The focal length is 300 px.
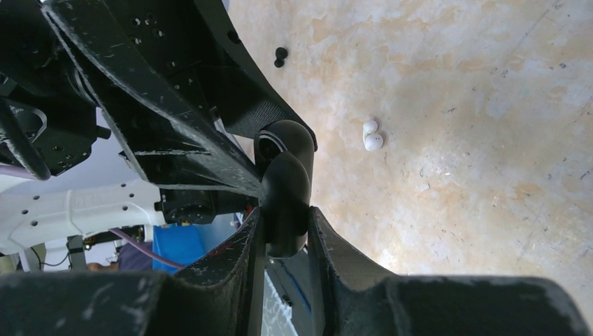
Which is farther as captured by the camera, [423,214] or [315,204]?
[315,204]

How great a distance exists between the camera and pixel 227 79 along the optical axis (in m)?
0.182

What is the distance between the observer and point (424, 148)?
0.238 meters

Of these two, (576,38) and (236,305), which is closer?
(236,305)

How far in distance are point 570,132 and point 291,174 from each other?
156 mm

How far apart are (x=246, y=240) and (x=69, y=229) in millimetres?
416

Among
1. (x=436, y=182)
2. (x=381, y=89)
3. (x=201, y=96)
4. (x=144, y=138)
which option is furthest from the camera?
(x=381, y=89)

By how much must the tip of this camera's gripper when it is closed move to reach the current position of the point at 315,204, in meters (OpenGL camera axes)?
(0.027, -0.022, -0.223)

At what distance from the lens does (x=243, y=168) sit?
0.144 m

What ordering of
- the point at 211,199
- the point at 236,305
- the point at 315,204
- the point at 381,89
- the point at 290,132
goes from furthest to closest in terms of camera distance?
1. the point at 211,199
2. the point at 315,204
3. the point at 381,89
4. the point at 290,132
5. the point at 236,305

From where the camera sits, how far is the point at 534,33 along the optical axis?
0.172 m

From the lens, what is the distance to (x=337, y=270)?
74 millimetres

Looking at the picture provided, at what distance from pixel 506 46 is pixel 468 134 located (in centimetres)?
5.8

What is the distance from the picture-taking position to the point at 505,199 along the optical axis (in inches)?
7.48

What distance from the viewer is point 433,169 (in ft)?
0.760

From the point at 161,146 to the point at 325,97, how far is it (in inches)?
8.63

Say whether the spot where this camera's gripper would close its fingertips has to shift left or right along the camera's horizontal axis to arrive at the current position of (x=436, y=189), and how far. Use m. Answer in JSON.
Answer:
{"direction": "right", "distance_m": 0.111}

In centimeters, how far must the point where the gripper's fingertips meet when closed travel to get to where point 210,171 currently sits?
4.7

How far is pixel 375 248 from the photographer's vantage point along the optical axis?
290 millimetres

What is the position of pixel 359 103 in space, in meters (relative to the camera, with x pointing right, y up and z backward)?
(0.062, 0.065, -0.296)

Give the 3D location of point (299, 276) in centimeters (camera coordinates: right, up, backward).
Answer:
(0.4, -14.5, -41.1)

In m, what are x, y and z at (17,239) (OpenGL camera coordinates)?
(-0.346, -0.085, -0.371)

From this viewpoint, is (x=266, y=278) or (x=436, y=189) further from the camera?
(x=266, y=278)

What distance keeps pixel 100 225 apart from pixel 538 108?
1.587 ft

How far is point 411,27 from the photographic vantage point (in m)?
0.240

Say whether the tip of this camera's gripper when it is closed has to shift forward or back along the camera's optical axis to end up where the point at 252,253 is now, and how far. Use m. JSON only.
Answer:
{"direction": "back", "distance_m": 0.057}

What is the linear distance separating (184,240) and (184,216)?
0.438 metres
